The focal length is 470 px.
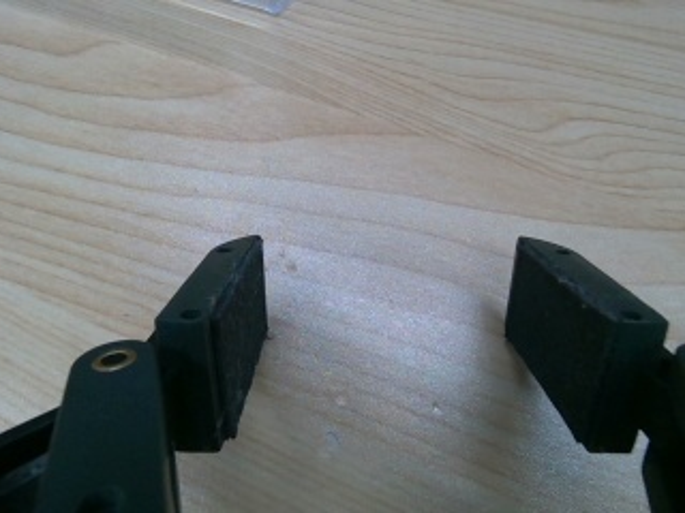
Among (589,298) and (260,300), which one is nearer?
(589,298)

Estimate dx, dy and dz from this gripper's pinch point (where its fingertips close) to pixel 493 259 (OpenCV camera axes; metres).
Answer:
(0.028, -0.006, 0.007)

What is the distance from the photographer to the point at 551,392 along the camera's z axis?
81 mm

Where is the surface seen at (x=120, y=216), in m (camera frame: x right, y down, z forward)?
(-0.059, -0.011, 0.124)

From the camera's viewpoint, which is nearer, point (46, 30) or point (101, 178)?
point (101, 178)

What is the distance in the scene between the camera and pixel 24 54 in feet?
0.51

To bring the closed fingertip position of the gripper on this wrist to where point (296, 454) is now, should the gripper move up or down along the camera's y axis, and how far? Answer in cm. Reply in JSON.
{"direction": "down", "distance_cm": 3.5}

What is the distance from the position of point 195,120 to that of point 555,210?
0.11m

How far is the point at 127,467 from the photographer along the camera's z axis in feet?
0.16

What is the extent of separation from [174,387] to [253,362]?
0.072 ft

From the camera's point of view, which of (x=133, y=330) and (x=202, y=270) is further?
(x=133, y=330)

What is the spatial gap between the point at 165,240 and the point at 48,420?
6.1 cm

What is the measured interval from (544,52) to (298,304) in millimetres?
120

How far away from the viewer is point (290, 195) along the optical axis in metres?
0.13

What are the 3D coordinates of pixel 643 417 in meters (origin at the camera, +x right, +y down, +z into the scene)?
(0.045, 0.024, 0.068)

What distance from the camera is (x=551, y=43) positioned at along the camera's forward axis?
0.16m

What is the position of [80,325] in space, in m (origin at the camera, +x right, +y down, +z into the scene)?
(-0.062, 0.016, 0.110)

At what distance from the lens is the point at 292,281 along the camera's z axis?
116mm

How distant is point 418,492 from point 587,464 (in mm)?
37

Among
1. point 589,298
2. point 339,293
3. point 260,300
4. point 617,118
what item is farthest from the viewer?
point 617,118

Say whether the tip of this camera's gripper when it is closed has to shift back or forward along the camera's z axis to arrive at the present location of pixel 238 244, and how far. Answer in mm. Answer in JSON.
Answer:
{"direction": "back", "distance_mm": 20}

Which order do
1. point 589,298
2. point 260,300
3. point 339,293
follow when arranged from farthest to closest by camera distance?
point 339,293 → point 260,300 → point 589,298

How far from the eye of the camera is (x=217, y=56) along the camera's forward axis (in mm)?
154

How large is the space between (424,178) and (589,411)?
76 millimetres

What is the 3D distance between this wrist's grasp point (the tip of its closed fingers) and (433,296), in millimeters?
12

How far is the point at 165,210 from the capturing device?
0.410 ft

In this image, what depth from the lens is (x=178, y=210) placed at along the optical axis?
125mm
